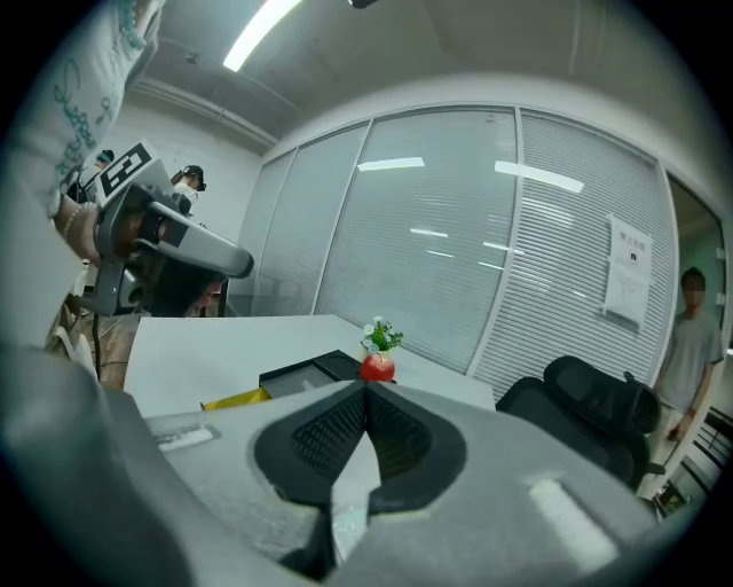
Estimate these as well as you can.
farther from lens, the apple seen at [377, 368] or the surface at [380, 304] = surface at [380, 304]
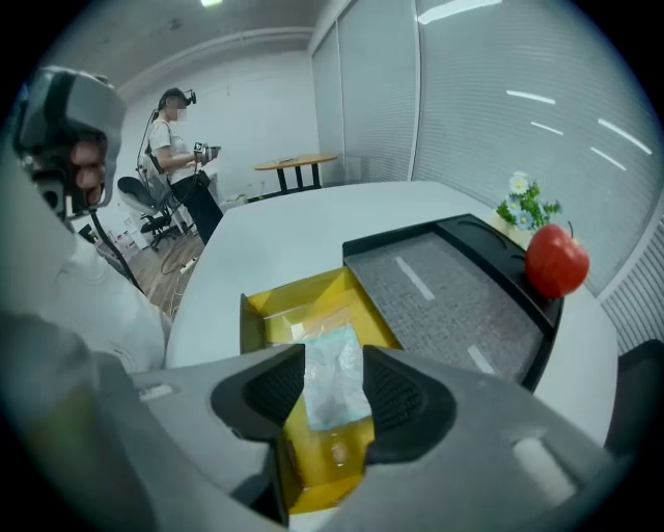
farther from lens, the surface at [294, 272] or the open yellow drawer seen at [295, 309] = surface at [294, 272]
